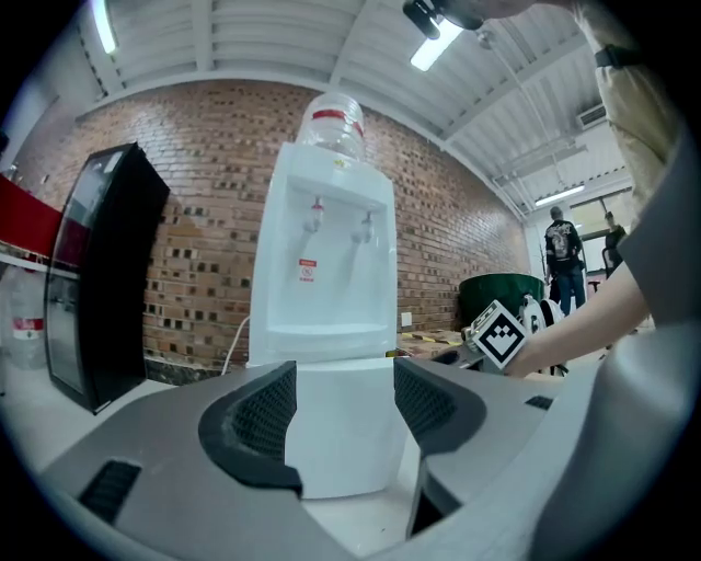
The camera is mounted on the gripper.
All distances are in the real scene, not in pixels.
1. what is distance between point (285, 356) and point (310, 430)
162 mm
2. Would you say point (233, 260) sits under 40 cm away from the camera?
no
